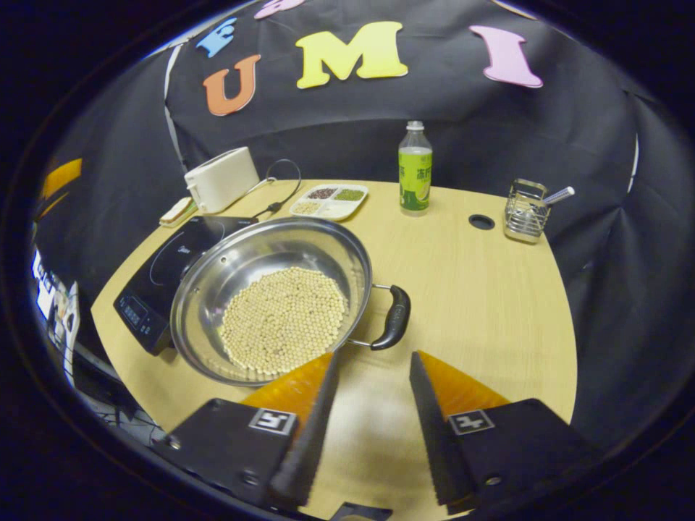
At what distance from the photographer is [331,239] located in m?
0.33

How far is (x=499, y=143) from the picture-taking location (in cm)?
47.2

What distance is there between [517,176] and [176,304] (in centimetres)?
86.4

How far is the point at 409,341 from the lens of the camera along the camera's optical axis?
25.7 cm

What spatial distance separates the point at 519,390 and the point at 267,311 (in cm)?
35.7

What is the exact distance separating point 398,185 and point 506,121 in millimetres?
395

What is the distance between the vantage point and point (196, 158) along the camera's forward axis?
2.754 feet

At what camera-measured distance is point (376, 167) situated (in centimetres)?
67.9

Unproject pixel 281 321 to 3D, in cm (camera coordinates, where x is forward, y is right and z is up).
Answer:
(30.9, -9.5, -9.7)

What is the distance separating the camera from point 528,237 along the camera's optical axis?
33.6 centimetres

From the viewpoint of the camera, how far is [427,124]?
1.713 feet

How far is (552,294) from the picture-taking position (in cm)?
25.3

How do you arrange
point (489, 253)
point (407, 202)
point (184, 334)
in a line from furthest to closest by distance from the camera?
point (407, 202), point (489, 253), point (184, 334)

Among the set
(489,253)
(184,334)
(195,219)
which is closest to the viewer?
(184,334)

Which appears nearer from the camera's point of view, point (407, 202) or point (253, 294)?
point (253, 294)

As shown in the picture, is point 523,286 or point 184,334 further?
point 523,286

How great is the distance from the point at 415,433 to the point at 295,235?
13.55 inches

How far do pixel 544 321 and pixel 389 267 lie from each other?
10.15 inches

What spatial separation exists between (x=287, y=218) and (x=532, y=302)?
40.3 cm

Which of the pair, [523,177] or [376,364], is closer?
[376,364]

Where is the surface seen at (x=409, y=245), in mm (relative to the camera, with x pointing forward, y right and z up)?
(392, 107, 30)

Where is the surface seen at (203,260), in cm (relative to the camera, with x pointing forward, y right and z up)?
(32.0, -23.2, 0.1)

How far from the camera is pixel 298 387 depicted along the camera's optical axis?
0.10m
